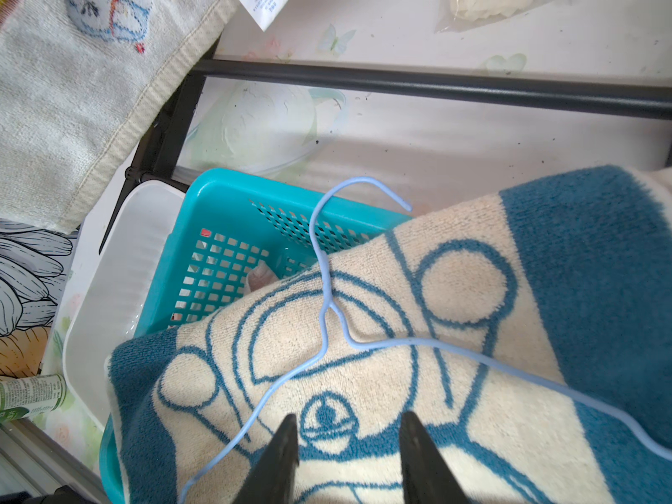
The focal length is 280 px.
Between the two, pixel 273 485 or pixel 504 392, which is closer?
pixel 273 485

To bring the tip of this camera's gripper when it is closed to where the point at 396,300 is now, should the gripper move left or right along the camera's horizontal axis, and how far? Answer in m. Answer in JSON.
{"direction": "right", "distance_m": 0.030}

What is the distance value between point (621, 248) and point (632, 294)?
0.059ft

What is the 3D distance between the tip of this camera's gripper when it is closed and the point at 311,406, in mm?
90

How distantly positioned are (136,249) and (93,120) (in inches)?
7.11

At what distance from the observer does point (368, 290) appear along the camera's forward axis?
6.39 inches

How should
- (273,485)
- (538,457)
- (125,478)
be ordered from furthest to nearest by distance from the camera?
(125,478) → (538,457) → (273,485)

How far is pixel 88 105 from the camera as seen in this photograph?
222 mm

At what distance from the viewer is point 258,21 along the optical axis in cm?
24.6

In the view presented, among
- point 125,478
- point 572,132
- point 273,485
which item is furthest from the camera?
point 572,132

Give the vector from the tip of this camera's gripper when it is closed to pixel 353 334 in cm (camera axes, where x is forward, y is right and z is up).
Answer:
(7.5, 0.6, 0.7)

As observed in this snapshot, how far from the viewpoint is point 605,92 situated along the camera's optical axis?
20.4 centimetres

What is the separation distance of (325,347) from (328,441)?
2.05 inches

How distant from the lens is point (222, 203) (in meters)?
0.26

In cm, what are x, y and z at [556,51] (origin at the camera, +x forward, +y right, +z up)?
(25.2, 19.9, 16.8)

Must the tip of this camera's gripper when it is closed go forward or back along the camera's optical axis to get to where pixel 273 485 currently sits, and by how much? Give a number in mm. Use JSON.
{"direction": "back", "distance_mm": 29}

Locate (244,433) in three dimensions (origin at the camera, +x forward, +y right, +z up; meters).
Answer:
(0.201, -0.065, -0.122)

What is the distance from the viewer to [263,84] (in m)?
0.38

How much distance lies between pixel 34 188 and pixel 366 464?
30.2 centimetres

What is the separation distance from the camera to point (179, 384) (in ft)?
0.68

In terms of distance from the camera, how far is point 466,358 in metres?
0.14

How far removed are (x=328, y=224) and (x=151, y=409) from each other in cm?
18.2

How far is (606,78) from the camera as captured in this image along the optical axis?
0.23 metres

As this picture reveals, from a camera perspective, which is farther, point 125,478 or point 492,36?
point 492,36

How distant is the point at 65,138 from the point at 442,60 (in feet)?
1.10

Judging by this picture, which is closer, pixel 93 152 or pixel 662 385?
pixel 662 385

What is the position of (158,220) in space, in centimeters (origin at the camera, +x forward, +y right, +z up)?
(37.4, -22.6, 3.7)
